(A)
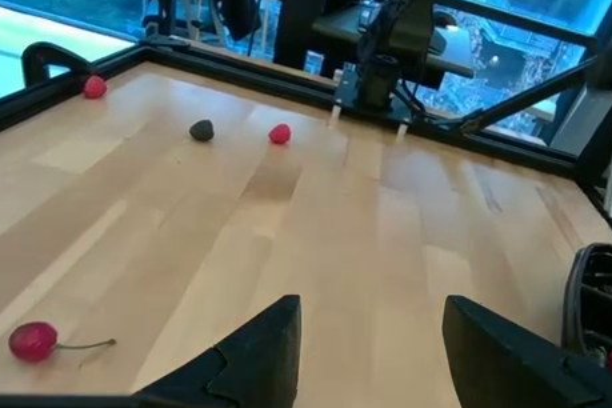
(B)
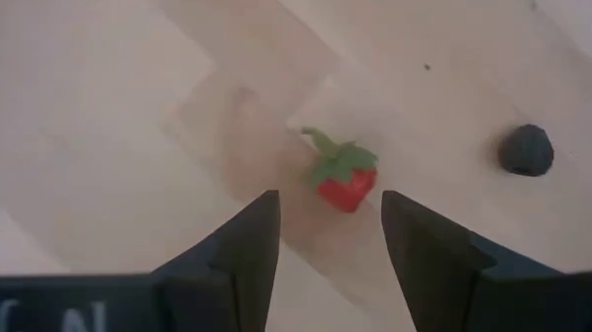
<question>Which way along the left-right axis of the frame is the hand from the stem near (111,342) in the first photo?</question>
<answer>Right</answer>
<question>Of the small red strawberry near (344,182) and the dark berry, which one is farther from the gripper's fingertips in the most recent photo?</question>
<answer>The dark berry</answer>
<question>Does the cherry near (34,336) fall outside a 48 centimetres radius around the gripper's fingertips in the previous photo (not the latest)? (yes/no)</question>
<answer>No</answer>
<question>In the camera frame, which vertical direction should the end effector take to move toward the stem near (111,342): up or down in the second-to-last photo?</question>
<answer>Down</answer>
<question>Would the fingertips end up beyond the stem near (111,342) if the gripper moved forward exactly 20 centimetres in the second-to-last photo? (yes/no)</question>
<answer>Yes</answer>
